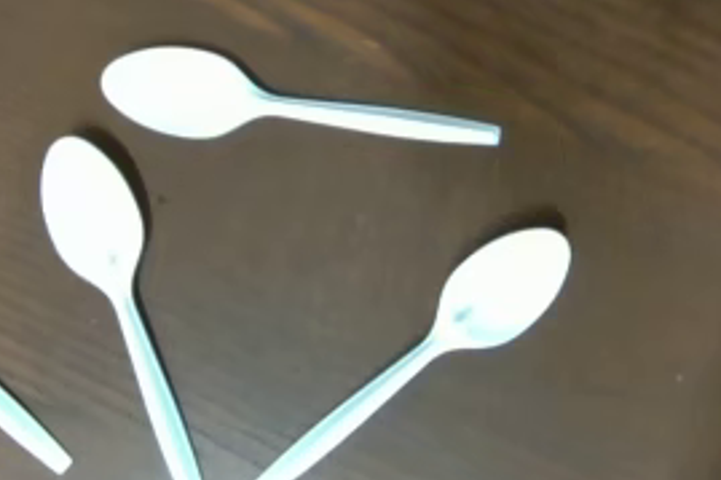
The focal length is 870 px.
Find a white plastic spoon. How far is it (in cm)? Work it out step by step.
Location: (180, 89)
Endpoints: (102, 75), (433, 142)
Size in the image = √((433 - 102)² + (142 - 75)²) = 338 px
Actual size ≈ 14.3 cm
Depth = focal length × actual size / size in the image = 870 × 14.3 / 338 = 36.8 cm
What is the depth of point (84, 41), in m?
0.380
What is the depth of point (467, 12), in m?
0.383
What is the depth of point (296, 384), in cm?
36.6
